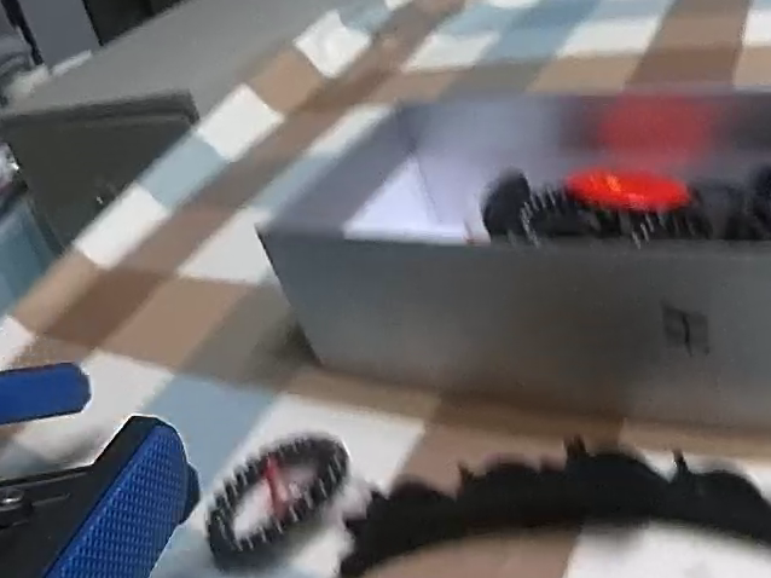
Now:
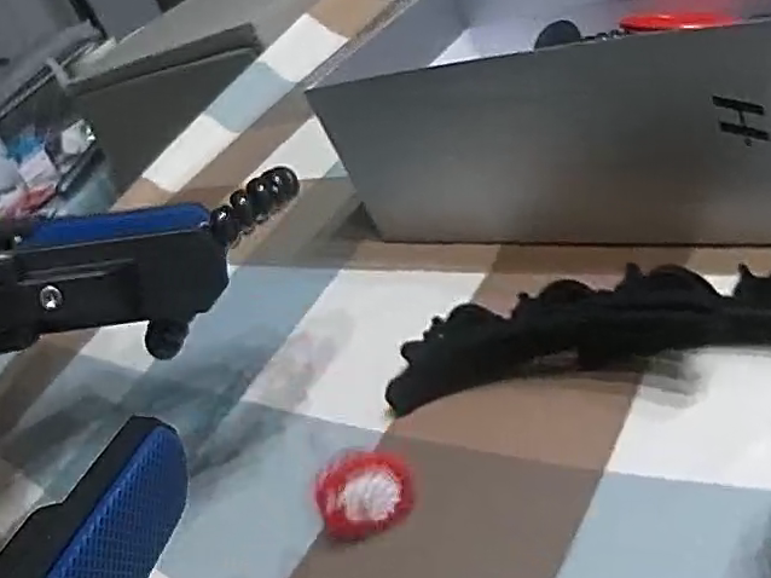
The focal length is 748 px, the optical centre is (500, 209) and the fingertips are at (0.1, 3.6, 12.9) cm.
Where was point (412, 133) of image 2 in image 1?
[358, 287]
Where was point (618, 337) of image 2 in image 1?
[556, 517]
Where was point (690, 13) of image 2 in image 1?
[638, 177]
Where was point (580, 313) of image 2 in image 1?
[522, 495]
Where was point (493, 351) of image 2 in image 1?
[437, 526]
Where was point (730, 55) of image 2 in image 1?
[680, 277]
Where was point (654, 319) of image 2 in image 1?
[592, 504]
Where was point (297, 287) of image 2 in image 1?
[236, 409]
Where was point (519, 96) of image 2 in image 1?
[474, 277]
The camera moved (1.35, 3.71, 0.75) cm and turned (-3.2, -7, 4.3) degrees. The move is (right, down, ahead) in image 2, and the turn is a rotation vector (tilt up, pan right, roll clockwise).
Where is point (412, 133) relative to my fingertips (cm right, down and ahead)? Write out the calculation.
Same point in image 1: (358, 287)
Lens distortion: small
With the camera's turn undone = (358, 287) rotated by (3.2, 7, -4.3) degrees = (456, 251)
Disparity in y = 251 - 133 = 118 px
Pixels from centre = 251 - 209 = 42 px
Depth = (focal length * move down - pixels from centre * move ahead) / disparity = (748 * 3.71 - 42 * 0.75) / 118 = (2775.08 - 31.5) / 118 = 2743.58 / 118 = 23.3 cm
Right of the camera = (x - centre x) * depth / focal length = (412 - 500) * 23.3 / 748 = -2.7 cm
Down from the camera = (y - centre y) * depth / focal length = (133 - 209) * 23.3 / 748 = -2.4 cm
Offset = (right, down, depth) - fingertips = (-2.7, -2.4, 23.3) - (0.1, 3.6, 12.9) = (-2.8, -6.0, 10.4) cm
Between the fingers? no
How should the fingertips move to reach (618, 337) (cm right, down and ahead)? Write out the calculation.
Same point in image 1: (556, 517)
Lens distortion: too large to triangulate
Depth ~ 17.4 cm
Right of the camera = (x - centre x) * depth / focal length = (618 - 500) * 17.4 / 748 = 2.7 cm
Down from the camera = (y - centre y) * depth / focal length = (337 - 209) * 17.4 / 748 = 3.0 cm
Offset = (right, down, depth) - fingertips = (2.7, 3.0, 17.4) - (0.1, 3.6, 12.9) = (2.6, -0.6, 4.5) cm
Between the fingers? no
